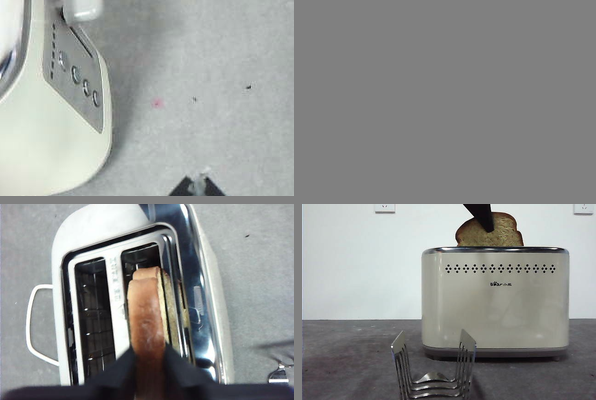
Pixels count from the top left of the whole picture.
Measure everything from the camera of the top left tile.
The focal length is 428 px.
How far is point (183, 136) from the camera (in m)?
0.395
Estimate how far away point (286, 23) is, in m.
0.429
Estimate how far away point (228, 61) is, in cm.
42.1
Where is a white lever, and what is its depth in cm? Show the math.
Position in the image: (82, 3)
Edge pixels: (62, 8), (103, 0)
Size in the image = √((103 - 62)² + (8 - 0)²) = 42 px
Physical size ≈ 2.8 cm
Distance from the camera = focal length × physical size / size in the image = 428 × 2.8 / 42 = 28.5 cm
